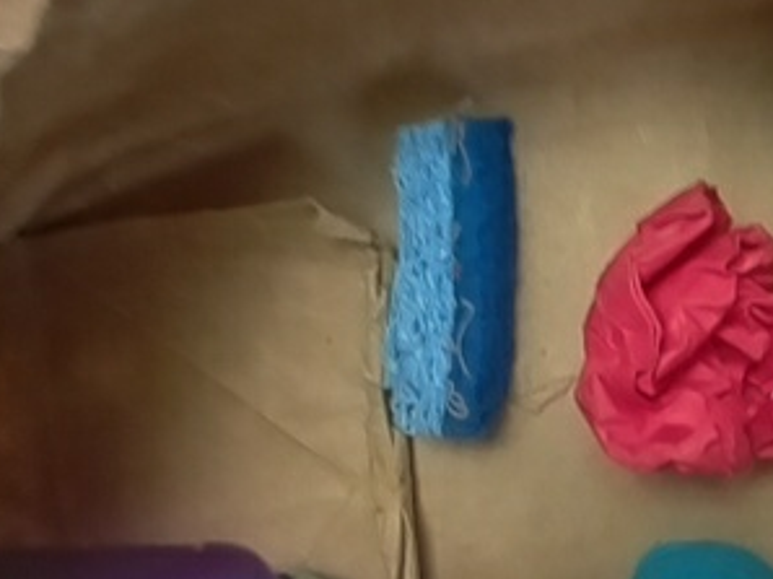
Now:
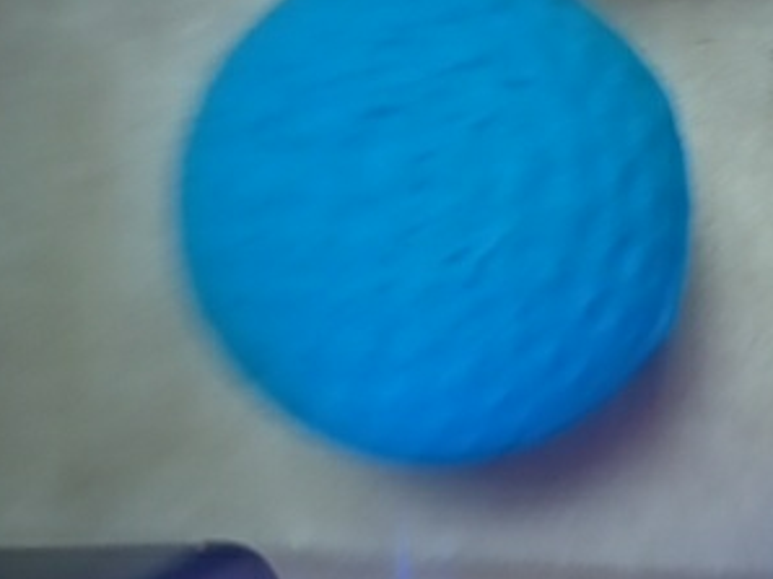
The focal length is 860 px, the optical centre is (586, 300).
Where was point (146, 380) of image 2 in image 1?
out of view
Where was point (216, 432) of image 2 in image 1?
out of view
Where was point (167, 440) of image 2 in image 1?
out of view
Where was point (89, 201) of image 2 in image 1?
out of view
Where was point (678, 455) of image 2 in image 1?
out of view
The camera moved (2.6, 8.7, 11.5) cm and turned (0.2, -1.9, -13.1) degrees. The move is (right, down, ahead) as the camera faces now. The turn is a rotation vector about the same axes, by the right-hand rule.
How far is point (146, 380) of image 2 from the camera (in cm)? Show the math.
In image 1: out of view, so can't triangulate
Depth ≈ 8.9 cm
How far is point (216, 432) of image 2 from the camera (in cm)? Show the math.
In image 1: out of view, so can't triangulate
Depth ≈ 8.8 cm
